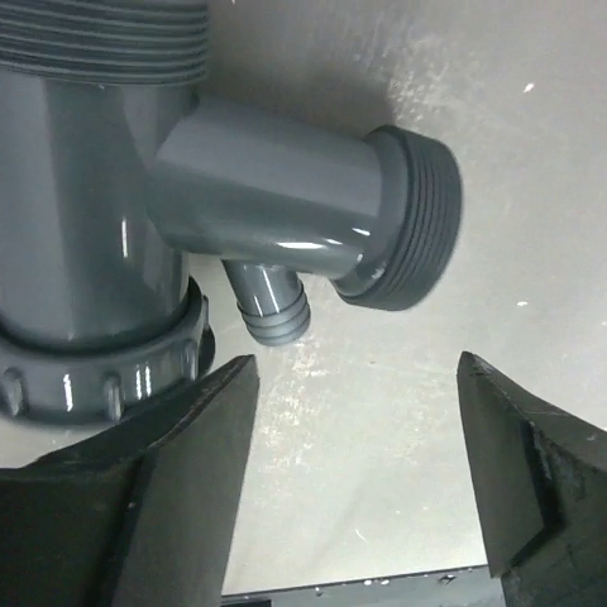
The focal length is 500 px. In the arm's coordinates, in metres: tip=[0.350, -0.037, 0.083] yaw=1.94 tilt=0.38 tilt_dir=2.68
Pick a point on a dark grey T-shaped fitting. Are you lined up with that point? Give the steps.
Dark grey T-shaped fitting: at (109, 173)
Where the gripper would land: (312, 263)
Gap right in the image: about -0.052 m
Gap up in the image: about 0.064 m
Image right, in the arm's axes = (cos(yaw), sin(yaw)) = (cos(1.94), sin(1.94)) = (-0.361, 0.933)
Image up, in the arm's axes = (-sin(yaw), cos(yaw)) = (-0.933, -0.361)
Move = gap right * image right + gap up * image up = -0.052 * (-0.361, 0.933) + 0.064 * (-0.933, -0.361) = (-0.041, -0.072) m
Target = tip + move = (0.350, -0.037) + (-0.041, -0.072) = (0.309, -0.109) m
Distance to move = sqrt((-0.041)^2 + (-0.072)^2) = 0.083 m
Lined up (within 0.02 m)? 0.083 >= 0.02, so no
